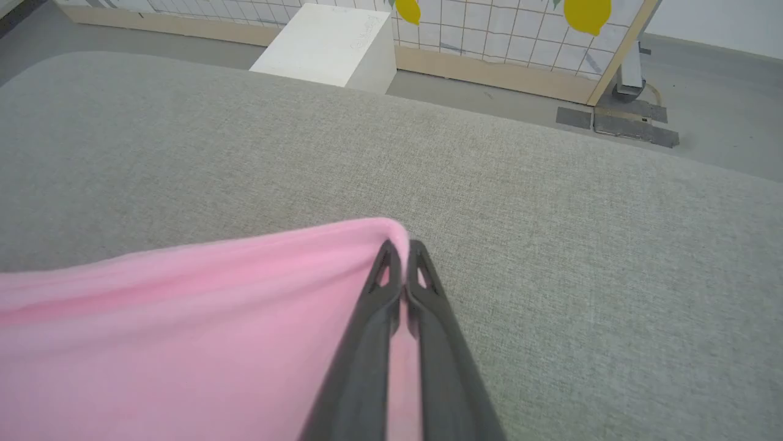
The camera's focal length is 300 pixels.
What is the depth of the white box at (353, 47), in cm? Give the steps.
Actual span ≈ 25.9 cm
Edge pixels: (278, 34), (394, 55)
Span in pixels = √((394 - 278)² + (55 - 34)²) = 118 px
Distance from the camera = focal length · actual span / span in pixels = 300 · 25.9 / 118 = 65.8 cm
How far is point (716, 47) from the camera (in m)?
0.599
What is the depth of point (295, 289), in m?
0.135
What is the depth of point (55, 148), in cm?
23.4
